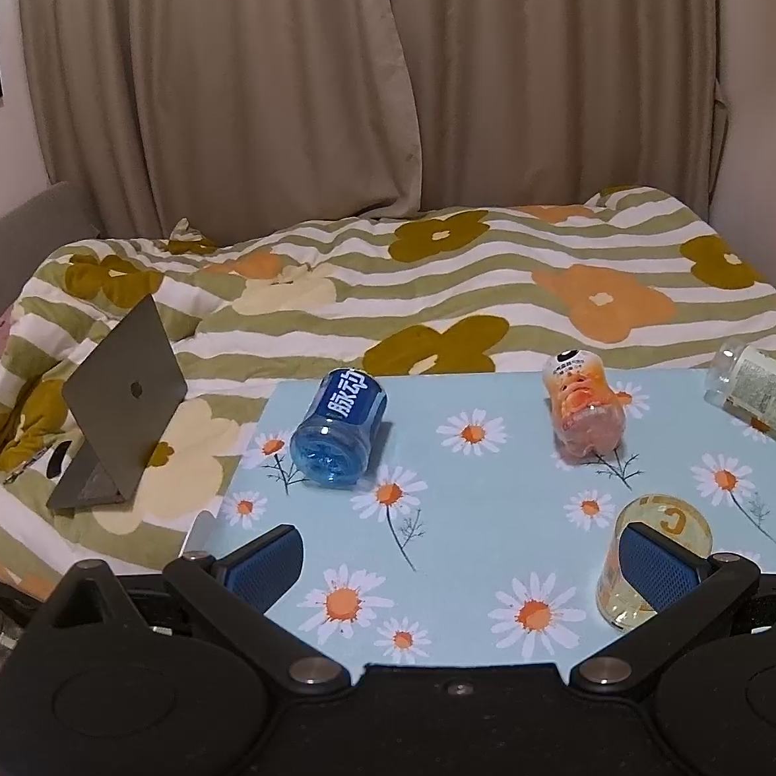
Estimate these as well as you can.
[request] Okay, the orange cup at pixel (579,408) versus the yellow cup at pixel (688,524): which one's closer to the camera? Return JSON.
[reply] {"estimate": "yellow cup"}
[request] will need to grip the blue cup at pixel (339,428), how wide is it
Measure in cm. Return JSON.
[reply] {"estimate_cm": 6.1}
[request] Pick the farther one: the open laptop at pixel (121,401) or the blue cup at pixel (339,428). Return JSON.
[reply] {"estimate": "open laptop"}
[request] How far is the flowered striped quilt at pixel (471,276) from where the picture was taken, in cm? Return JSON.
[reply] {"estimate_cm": 100.5}
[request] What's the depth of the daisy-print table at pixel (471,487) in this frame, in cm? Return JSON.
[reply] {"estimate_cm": 40.0}
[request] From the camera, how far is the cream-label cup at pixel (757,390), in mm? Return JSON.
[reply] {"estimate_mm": 405}
